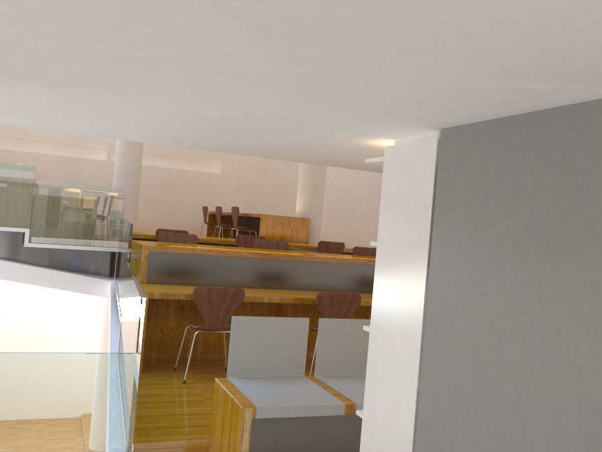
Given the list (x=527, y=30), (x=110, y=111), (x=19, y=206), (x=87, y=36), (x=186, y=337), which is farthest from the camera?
(x=19, y=206)

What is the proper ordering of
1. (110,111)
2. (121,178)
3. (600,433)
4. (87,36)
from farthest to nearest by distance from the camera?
(121,178), (110,111), (600,433), (87,36)

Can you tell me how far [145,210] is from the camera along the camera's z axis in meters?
11.7

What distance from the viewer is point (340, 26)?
1076 millimetres

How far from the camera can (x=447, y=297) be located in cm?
192

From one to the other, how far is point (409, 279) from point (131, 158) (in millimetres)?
8286

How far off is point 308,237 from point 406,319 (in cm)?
690

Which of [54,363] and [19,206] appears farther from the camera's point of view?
[19,206]

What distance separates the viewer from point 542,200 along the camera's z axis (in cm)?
158

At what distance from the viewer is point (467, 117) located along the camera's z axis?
5.89 ft

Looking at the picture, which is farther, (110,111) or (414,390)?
(110,111)

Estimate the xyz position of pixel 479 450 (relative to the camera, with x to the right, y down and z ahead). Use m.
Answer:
(0.50, 0.63, 1.73)

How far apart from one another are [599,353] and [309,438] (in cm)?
239

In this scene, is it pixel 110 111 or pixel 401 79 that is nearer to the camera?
pixel 401 79

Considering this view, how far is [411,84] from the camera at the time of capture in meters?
1.45

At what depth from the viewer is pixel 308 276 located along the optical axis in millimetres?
5610

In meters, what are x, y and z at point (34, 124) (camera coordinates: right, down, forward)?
(-1.23, -0.47, 2.81)

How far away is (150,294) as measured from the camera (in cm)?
455

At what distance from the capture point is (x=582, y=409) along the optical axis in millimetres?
1424

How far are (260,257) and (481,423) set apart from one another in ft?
12.4

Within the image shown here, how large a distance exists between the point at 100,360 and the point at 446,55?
2401mm

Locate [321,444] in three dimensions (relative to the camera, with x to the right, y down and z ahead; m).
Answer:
(0.12, 1.24, 3.54)

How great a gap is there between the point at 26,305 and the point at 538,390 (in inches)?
436
